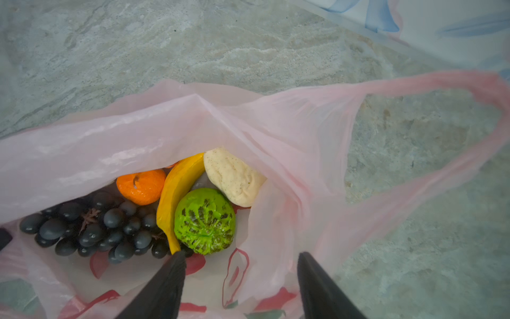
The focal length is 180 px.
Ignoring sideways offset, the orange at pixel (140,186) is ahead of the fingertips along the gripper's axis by 11.5 centimetres.
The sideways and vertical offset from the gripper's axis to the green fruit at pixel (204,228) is 3.6 centimetres to the left and 5.5 centimetres down.
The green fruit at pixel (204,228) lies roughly 9.9 centimetres from the fingertips.
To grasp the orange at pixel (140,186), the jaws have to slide left.
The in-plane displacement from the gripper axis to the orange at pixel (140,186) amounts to 11.6 centimetres to the left and 3.4 centimetres down.
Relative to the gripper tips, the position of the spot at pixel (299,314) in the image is lower.
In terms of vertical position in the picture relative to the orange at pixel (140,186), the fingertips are further down.
